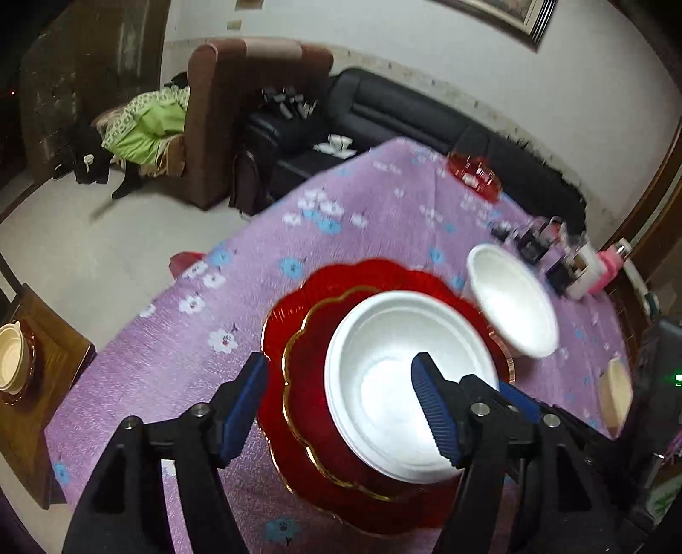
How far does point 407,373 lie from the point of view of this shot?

20.3 centimetres

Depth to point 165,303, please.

17.9 centimetres

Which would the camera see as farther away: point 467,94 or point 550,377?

Point 467,94

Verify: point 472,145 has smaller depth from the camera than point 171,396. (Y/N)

N

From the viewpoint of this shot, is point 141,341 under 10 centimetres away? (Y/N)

N

